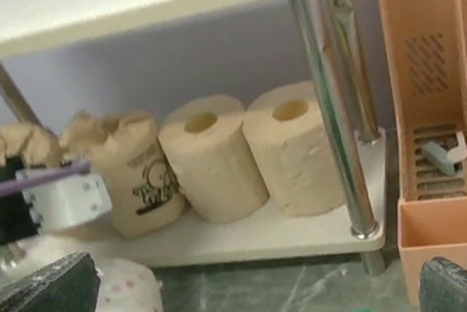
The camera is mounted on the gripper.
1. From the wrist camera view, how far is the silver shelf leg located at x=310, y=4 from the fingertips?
Roughly 12.3 in.
